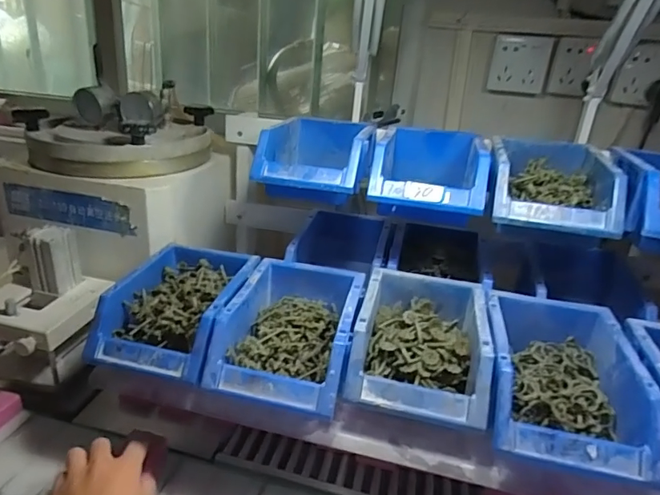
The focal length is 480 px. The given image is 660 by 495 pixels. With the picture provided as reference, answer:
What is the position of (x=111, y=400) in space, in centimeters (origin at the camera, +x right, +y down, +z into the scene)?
(-27.0, 18.9, 57.5)

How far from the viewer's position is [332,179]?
1.751ft

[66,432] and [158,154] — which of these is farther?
[158,154]

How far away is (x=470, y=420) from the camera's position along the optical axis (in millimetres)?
410

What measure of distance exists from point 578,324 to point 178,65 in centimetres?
88.9

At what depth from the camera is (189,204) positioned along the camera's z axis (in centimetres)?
65.1

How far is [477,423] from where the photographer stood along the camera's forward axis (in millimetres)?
408

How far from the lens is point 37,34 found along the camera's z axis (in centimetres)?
105.8

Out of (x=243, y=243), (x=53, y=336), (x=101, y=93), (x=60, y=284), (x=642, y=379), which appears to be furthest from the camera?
(x=243, y=243)

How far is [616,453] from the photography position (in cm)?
38.8

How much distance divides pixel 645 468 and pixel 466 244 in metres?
0.351

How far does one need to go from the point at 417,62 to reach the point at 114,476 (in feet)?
2.694

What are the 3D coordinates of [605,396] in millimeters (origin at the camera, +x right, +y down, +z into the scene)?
(249, 135, 453)

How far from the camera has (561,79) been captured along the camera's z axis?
31.97 inches

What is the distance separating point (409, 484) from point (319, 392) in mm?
184

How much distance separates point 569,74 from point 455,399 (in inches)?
24.70

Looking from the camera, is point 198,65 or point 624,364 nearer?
point 624,364

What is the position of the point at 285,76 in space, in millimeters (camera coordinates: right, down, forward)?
(-111, -421, 1174)

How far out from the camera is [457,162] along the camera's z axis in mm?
639

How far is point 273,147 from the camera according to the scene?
1.900ft

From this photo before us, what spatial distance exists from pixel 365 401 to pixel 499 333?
140 mm

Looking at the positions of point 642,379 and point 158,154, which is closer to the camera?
point 642,379

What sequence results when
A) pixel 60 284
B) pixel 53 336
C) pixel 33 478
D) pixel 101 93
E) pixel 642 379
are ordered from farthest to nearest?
pixel 101 93 > pixel 60 284 > pixel 53 336 > pixel 33 478 > pixel 642 379
